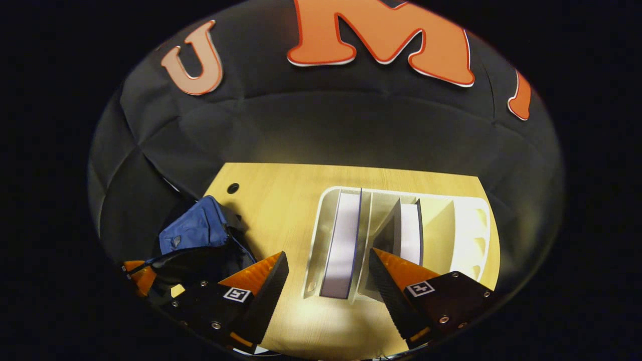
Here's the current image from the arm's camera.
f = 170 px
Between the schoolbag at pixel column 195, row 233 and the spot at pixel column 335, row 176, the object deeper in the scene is the spot at pixel column 335, row 176.
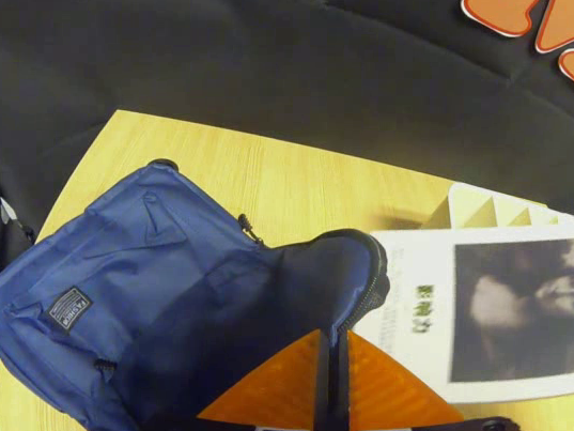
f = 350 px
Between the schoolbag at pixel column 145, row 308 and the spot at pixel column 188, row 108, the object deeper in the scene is the spot at pixel column 188, row 108.
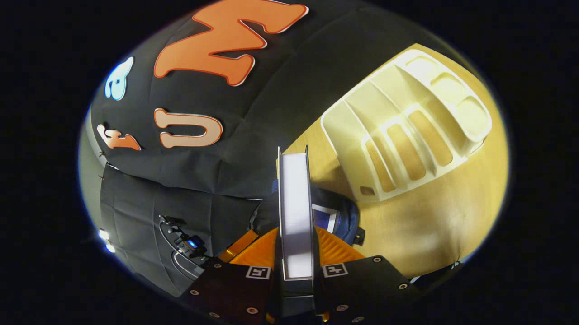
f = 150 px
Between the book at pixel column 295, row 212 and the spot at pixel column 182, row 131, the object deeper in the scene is the spot at pixel column 182, row 131.
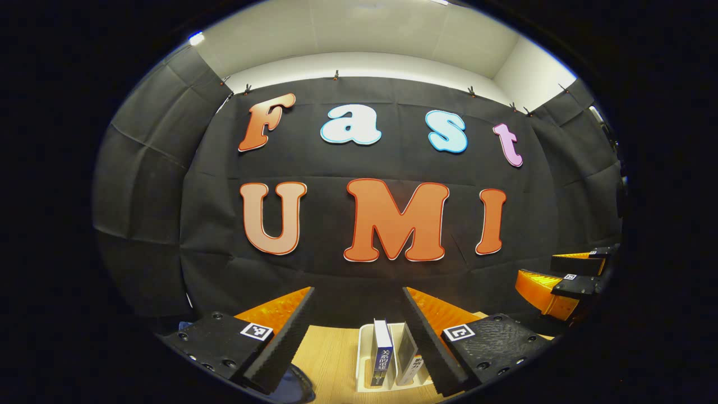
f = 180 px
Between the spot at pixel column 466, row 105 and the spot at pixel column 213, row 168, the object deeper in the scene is the spot at pixel column 466, row 105.
